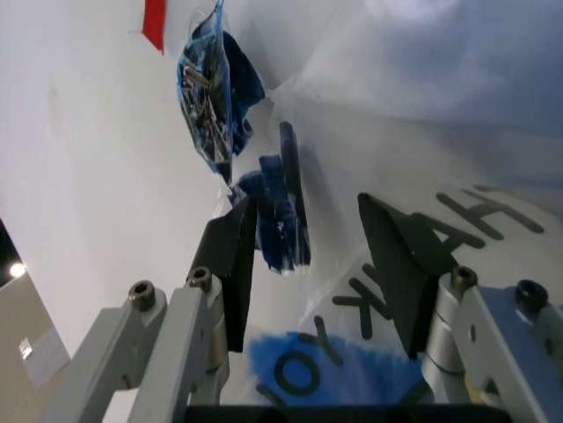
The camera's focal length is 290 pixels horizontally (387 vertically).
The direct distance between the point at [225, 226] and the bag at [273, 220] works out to 4 cm.
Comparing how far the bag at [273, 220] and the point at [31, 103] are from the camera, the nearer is the bag at [273, 220].
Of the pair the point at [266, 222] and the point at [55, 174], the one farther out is the point at [55, 174].
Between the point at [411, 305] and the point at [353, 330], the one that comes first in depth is the point at [411, 305].
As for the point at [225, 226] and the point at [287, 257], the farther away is the point at [287, 257].
